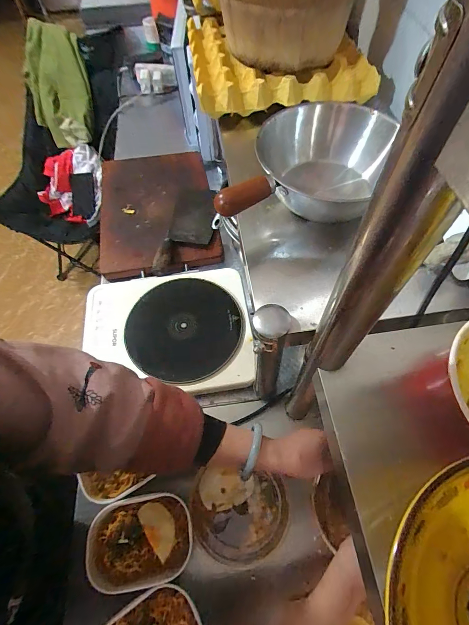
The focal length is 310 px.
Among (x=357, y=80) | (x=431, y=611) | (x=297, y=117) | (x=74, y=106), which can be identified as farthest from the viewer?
(x=74, y=106)

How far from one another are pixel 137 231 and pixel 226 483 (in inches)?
22.41

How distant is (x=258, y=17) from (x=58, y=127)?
1.199 meters

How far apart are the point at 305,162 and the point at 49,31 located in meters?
1.391

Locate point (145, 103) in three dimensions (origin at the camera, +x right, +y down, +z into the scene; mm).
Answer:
(-294, -698, 1037)

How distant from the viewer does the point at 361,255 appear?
0.172m

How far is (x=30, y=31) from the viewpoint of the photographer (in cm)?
120.0

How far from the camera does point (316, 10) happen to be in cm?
42.9

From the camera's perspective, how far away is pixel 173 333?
1.900ft

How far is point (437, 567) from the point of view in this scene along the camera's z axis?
210 mm

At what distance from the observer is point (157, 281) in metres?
0.632

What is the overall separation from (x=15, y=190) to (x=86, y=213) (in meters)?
0.358

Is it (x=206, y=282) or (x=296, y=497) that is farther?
(x=296, y=497)

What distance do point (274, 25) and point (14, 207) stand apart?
1.391m

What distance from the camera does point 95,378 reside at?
31.9cm

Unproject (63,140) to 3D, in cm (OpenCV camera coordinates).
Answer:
(-71.8, -72.5, 131.8)

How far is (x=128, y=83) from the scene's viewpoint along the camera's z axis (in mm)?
1078

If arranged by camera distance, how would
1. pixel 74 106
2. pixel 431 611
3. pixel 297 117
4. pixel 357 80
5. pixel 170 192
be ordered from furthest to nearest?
pixel 74 106
pixel 170 192
pixel 357 80
pixel 297 117
pixel 431 611

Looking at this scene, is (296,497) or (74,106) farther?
(74,106)

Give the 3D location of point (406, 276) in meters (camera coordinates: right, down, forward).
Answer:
(0.098, -0.021, 0.175)

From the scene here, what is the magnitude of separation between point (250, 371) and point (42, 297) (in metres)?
1.402

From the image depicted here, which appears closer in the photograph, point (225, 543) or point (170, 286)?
point (225, 543)

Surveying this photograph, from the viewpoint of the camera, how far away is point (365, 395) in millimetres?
472
